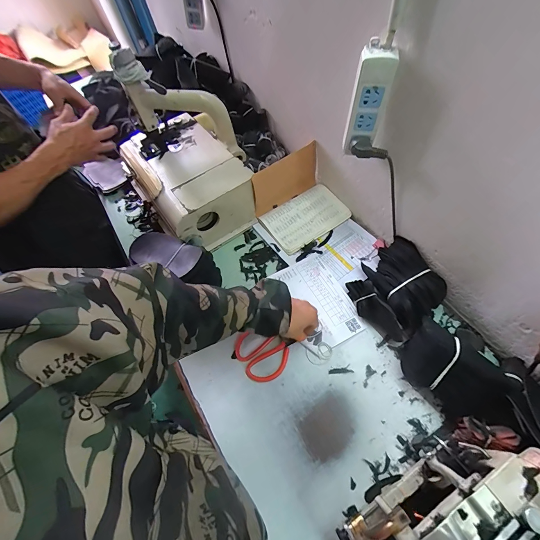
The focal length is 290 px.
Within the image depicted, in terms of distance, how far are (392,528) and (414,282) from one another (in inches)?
15.05

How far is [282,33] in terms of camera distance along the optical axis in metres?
0.611

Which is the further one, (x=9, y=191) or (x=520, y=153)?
(x=9, y=191)

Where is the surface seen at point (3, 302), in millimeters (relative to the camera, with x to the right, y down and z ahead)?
(-194, 24, 209)

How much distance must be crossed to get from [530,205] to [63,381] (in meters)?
0.577

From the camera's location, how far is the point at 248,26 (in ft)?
2.234

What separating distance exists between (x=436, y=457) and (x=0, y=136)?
36.49 inches

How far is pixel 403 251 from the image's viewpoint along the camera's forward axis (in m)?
0.618

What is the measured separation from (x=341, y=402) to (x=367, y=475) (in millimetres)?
116

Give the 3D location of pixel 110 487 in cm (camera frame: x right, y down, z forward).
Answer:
(-12.2, 16.7, 22.1)

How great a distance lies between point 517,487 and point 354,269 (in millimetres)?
426

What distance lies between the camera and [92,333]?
246 millimetres

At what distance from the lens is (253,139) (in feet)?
2.786

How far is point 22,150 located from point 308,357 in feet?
2.307

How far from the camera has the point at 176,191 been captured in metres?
0.645

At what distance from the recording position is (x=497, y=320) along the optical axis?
52.1 centimetres

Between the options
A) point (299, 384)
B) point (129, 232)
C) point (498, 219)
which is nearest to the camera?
point (498, 219)

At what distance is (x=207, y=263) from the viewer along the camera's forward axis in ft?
2.025

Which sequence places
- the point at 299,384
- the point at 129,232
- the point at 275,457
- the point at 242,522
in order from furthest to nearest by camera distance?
the point at 129,232, the point at 299,384, the point at 275,457, the point at 242,522

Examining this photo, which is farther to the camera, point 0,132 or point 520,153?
point 0,132

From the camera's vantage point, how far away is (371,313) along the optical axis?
0.575 metres

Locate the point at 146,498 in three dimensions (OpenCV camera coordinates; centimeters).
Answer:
(-10.2, 18.8, 23.7)

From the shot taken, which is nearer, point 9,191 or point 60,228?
point 9,191
